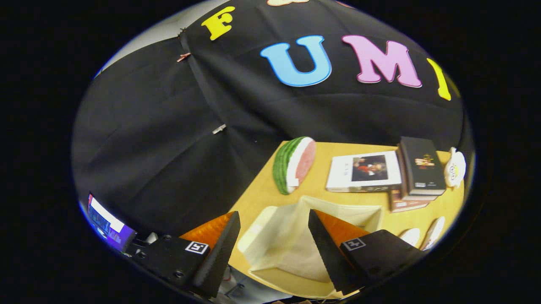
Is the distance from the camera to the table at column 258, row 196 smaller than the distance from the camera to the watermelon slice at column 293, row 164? No.
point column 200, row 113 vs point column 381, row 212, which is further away Point column 200, row 113.
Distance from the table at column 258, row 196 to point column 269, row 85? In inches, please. 26.2 in.
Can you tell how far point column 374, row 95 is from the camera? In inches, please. 18.5 in.
